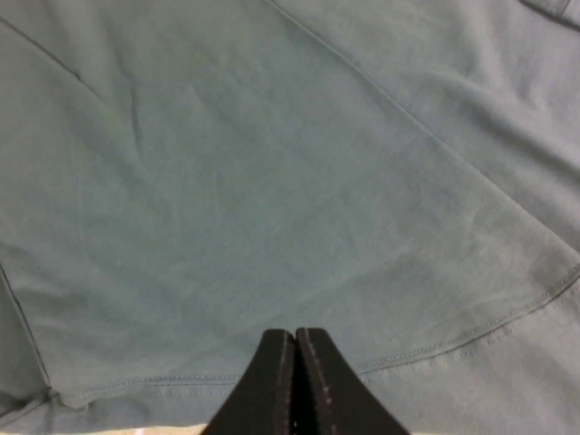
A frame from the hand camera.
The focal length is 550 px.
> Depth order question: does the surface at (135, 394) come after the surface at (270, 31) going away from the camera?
No
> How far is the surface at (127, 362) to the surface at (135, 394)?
Around 1.6 cm
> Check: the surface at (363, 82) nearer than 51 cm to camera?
Yes
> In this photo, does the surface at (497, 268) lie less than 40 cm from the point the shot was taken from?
Yes
